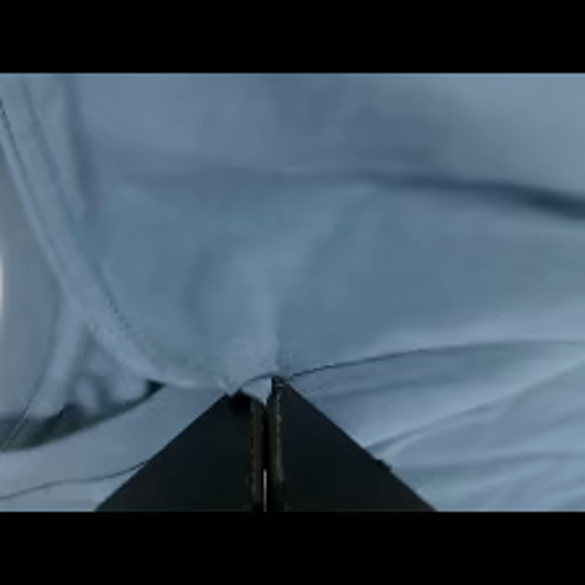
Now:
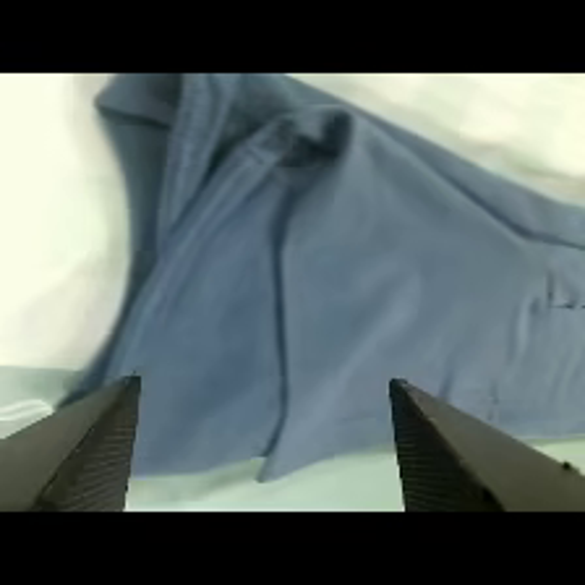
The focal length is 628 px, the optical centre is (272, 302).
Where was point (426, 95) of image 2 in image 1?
out of view
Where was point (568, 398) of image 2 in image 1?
out of view
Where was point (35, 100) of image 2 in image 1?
out of view
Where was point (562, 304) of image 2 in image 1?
out of view
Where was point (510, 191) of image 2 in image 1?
out of view
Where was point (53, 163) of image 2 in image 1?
out of view
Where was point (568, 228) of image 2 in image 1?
out of view
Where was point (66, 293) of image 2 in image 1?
out of view
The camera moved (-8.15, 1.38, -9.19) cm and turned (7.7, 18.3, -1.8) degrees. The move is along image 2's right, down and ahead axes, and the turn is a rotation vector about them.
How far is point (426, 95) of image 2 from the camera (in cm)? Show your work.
Same point in image 1: out of view, so can't triangulate
Depth ≈ 31.9 cm
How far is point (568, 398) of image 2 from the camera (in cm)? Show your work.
Same point in image 1: out of view, so can't triangulate
Depth ≈ 47.7 cm
